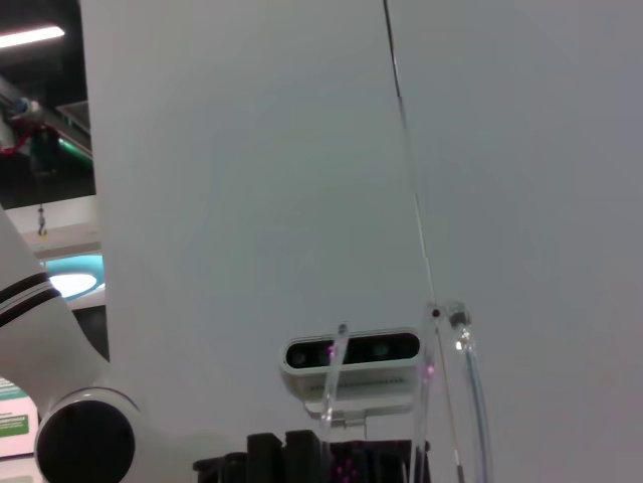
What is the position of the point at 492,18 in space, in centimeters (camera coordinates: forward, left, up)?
(75.3, -20.2, 27.5)

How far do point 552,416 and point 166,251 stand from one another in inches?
19.33

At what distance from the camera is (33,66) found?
2.968 metres

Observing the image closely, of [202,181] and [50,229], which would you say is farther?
[50,229]

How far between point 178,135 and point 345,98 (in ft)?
0.723

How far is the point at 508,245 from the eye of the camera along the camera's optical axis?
0.715 meters

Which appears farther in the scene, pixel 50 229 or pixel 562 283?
pixel 50 229

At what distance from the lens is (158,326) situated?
74.0 centimetres

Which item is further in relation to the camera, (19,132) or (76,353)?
(19,132)

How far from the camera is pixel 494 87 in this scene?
29.32 inches

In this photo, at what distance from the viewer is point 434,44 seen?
0.763 meters

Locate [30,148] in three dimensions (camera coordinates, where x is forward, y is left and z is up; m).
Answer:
(3.298, 1.597, 0.507)

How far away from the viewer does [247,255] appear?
747 millimetres

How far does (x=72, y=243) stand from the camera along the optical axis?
3.270 m

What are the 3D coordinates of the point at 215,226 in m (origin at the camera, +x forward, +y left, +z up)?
(0.759, 0.141, 0.020)

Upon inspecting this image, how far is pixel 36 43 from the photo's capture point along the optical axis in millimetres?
2816

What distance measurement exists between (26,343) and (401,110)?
518mm

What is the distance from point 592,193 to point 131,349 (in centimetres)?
57.4

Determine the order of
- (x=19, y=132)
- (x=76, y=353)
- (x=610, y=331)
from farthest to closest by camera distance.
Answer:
1. (x=19, y=132)
2. (x=610, y=331)
3. (x=76, y=353)

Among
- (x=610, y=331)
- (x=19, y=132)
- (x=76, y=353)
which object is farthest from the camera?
(x=19, y=132)

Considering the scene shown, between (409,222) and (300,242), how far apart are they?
0.439 feet

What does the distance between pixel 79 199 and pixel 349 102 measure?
9.644 feet

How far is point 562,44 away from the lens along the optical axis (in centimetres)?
73.6
